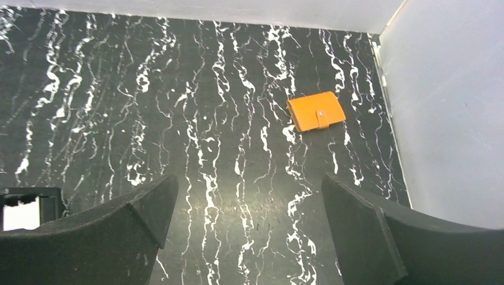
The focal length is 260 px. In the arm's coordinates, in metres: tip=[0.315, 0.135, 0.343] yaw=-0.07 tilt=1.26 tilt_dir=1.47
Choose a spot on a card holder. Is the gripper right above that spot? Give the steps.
Card holder: pixel (316, 111)
Going straight down, the gripper lands at: (229, 225)
Error right in the image ≈ 0.172 m
Error up in the image ≈ 0.224 m
Image right, in the arm's axes = (cos(yaw), sin(yaw)) = (cos(-0.07), sin(-0.07)) = (0.998, -0.070)
Image up, in the arm's axes = (-sin(yaw), cos(yaw)) = (0.070, 0.998)
Move = error right × image right + error up × image up = 0.172 × (0.998, -0.070) + 0.224 × (0.070, 0.998) = (0.187, 0.212) m
New position = tip + move = (0.315, 0.135) + (0.187, 0.212) = (0.502, 0.347) m
Length of the move = √(0.187² + 0.212²) = 0.283 m
Lined up (within 0.02 m)? 0.283 ≥ 0.02, so no
